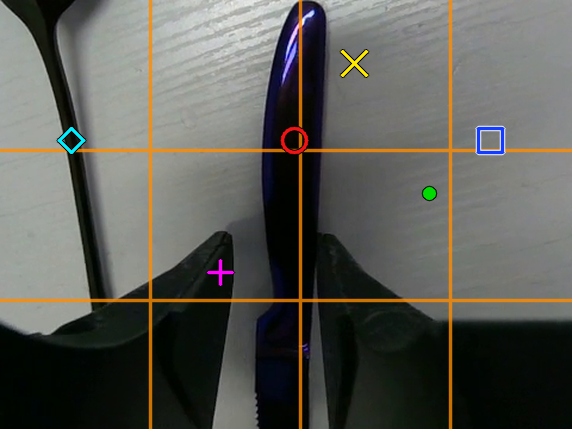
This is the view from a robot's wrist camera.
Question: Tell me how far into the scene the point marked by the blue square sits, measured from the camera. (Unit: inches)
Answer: 5.2 in.

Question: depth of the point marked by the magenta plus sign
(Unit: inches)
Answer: 5.1 in.

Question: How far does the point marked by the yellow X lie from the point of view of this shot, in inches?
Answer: 5.1 in.

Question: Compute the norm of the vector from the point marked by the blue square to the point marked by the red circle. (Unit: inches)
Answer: 2.2 in.

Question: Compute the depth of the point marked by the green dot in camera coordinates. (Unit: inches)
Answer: 5.5 in.

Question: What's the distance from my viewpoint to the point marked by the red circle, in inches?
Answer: 5.2 in.

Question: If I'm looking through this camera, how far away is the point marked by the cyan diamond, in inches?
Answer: 5.6 in.

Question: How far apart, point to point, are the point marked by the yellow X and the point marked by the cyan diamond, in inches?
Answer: 3.5 in.

